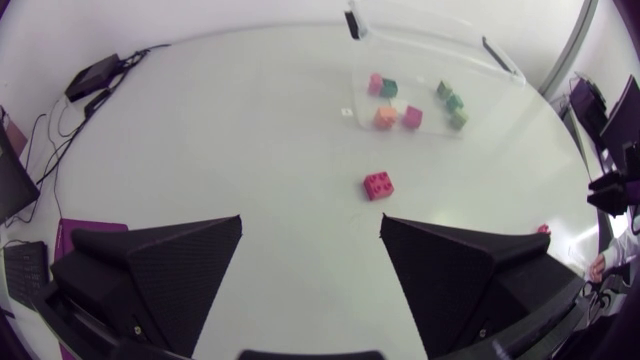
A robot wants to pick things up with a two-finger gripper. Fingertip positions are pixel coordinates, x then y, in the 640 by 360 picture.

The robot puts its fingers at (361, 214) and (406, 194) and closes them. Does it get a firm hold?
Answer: No

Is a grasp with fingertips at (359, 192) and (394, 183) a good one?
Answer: Yes

